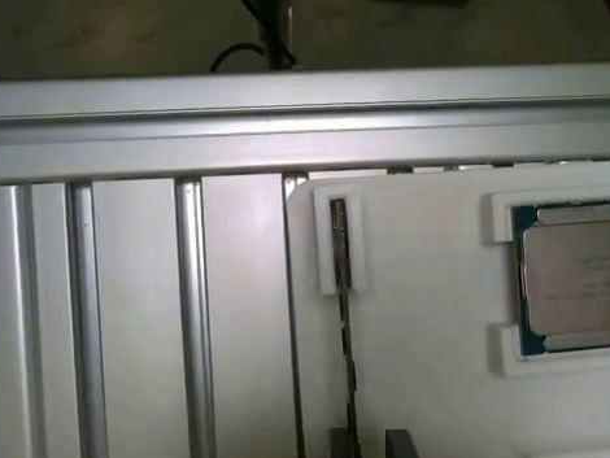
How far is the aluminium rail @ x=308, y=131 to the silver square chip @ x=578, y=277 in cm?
11.0 cm
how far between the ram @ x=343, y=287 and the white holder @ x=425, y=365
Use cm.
4.7 cm
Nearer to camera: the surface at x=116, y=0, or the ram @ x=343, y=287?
the ram @ x=343, y=287
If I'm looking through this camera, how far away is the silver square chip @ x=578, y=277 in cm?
17.1 cm
